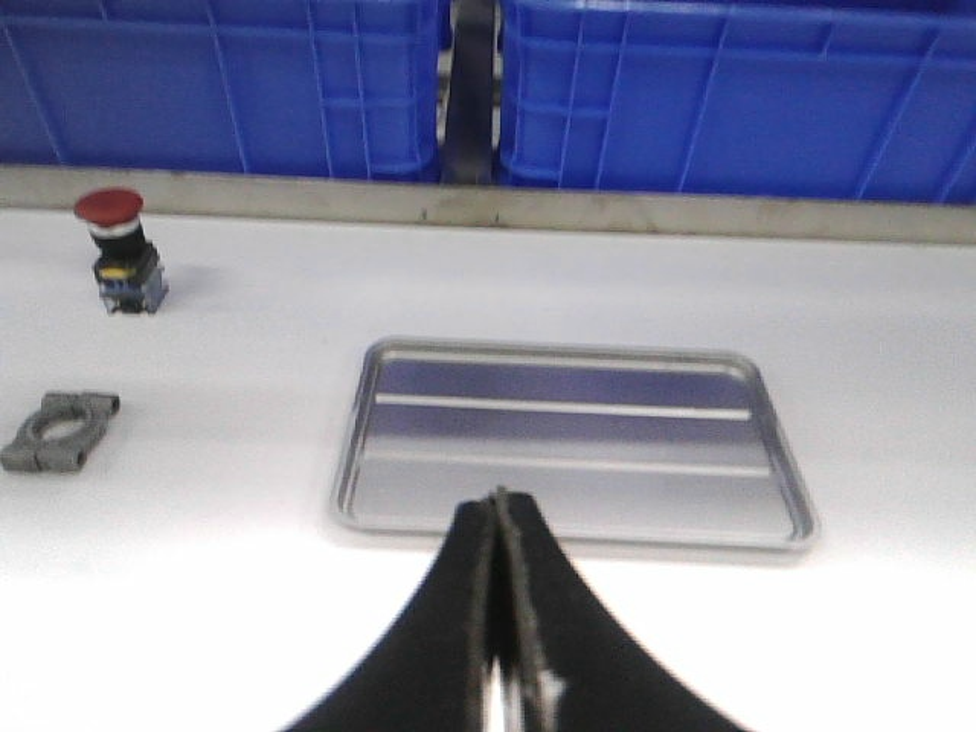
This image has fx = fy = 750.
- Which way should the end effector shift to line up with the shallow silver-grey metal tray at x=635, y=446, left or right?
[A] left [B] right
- B
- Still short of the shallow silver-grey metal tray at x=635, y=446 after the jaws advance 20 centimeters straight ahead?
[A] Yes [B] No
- A
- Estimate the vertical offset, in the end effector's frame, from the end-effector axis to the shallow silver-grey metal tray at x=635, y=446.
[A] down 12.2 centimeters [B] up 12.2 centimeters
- A
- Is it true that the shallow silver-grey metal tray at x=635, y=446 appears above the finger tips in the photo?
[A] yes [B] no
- A
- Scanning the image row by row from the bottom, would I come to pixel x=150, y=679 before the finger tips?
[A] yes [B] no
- A
